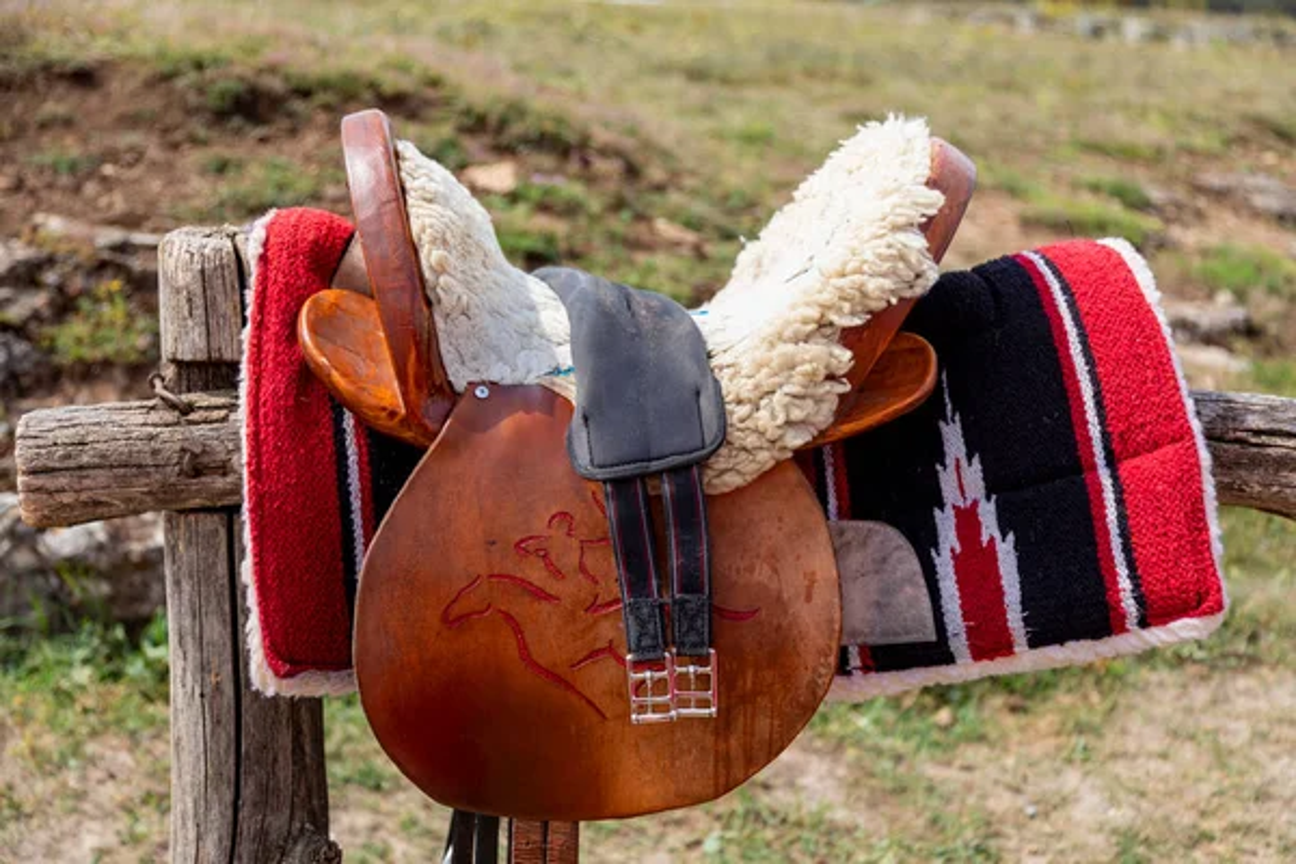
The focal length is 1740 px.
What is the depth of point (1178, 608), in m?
1.492
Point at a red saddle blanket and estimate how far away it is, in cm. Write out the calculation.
Pixel: (951, 478)
Opposite edges: (251, 478), (1210, 478)
Apparent span = 1210 - 251 = 959 px
Physical span ≈ 84.0 cm
Depth = focal length · physical span / apparent span = 1740 · 84.0 / 959 = 152.4 cm
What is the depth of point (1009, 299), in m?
1.576
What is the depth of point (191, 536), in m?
1.618
